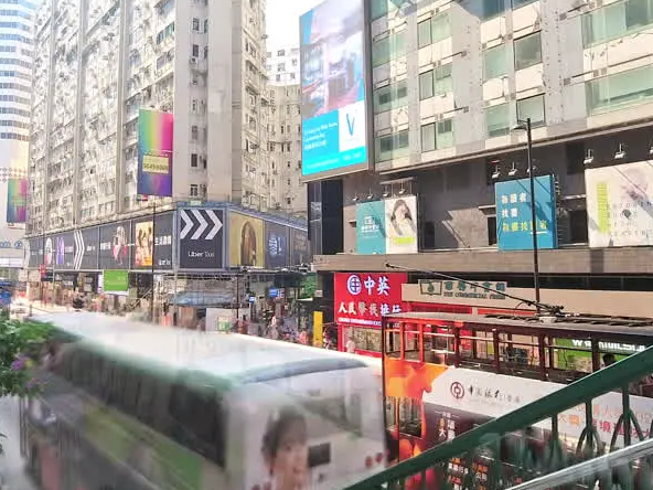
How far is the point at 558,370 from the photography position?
11.5 meters

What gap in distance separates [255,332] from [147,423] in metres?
27.5

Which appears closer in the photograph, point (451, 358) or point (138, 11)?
point (451, 358)

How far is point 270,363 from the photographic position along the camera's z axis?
977 centimetres

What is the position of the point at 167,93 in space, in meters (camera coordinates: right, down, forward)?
(-12.74, -12.09, 50.97)

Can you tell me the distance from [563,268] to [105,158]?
44131 millimetres

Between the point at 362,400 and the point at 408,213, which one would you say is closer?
the point at 362,400

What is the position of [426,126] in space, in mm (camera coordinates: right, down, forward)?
(4268, -5398, 31179)

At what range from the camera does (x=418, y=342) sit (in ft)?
42.7

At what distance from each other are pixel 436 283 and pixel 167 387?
21.3 meters

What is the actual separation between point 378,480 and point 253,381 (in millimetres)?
5711

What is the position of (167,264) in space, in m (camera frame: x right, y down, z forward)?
(-11.77, 1.43, 47.50)

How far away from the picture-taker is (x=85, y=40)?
65.7m

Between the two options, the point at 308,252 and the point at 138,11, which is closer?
the point at 138,11

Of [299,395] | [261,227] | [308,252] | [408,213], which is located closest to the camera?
[299,395]

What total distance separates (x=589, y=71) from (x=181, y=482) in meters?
22.2

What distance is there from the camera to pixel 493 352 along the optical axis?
12.3 m

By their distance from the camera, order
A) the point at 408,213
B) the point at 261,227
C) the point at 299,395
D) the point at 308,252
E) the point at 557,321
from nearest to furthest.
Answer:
the point at 299,395 < the point at 557,321 < the point at 408,213 < the point at 261,227 < the point at 308,252

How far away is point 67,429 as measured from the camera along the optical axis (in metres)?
12.3

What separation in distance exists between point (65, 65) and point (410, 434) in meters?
70.7

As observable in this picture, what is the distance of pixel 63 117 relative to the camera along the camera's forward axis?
70.5m

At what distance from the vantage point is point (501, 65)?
2835cm

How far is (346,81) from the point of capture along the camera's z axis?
34.6 m
